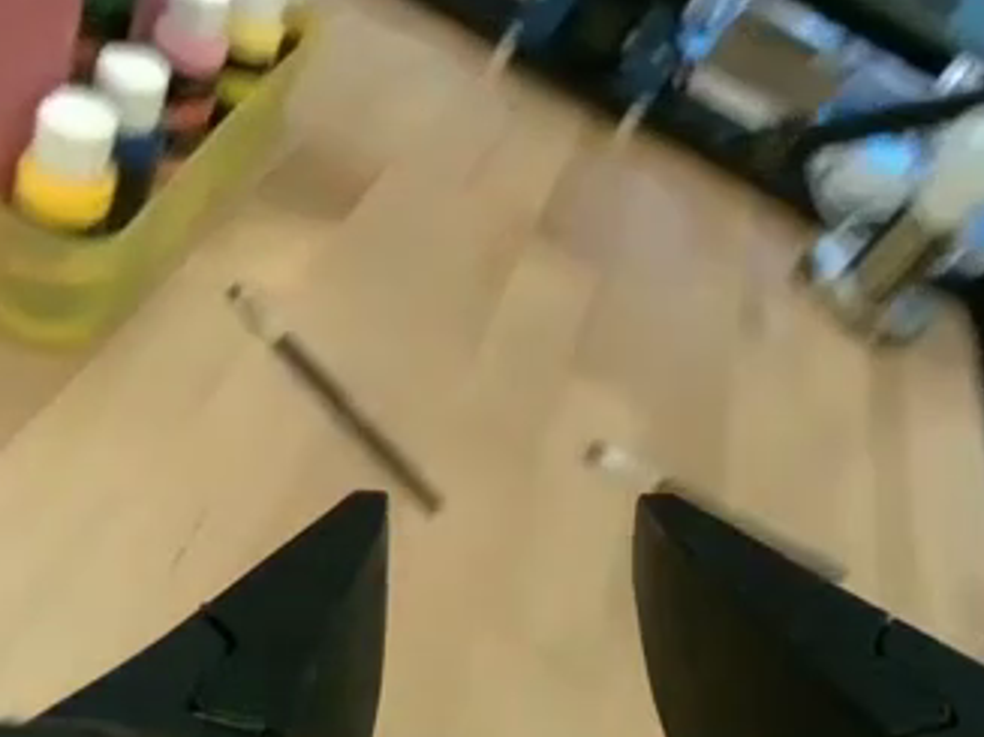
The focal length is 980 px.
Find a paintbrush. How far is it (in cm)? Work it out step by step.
Pixel: (251, 311)
Edge pixels: (229, 287), (437, 509)
Size in the image = sqrt((437 - 229)^2 + (509 - 287)^2) = 304 px
Physical size ≈ 14.1 cm
Distance from the camera = focal length * physical size / size in the image = 980 * 14.1 / 304 = 45.5 cm
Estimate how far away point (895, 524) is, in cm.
52.5
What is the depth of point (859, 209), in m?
0.728
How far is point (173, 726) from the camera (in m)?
0.058
